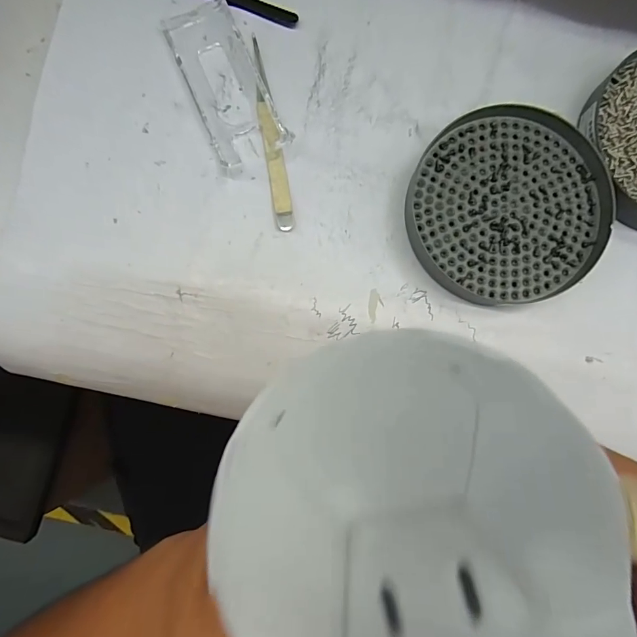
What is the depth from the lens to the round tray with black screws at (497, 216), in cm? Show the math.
Edge pixels: (404, 205), (615, 205)
Real size across the view ≈ 12.5 cm
Size in pixels = 615 - 404 = 211 px
Focal length ≈ 400 px
Distance = focal length * real size / size in pixels = 400 * 12.5 / 211 = 23.7 cm
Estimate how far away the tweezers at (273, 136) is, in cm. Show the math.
Edge pixels: (254, 35), (286, 231)
Real size across the view ≈ 12.3 cm
Size in pixels = sqrt((286 - 254)^2 + (231 - 35)^2) = 199 px
Distance = focal length * real size / size in pixels = 400 * 12.3 / 199 = 24.7 cm
